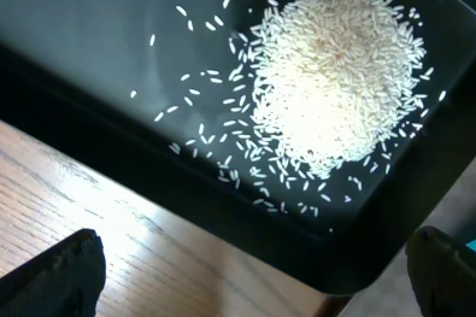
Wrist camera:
Find the depth of the black tray at (37, 50). Measure in cm. Roughly is fine. About 21 cm.
Camera view: the black tray at (37, 50) left or right of the gripper? Left.
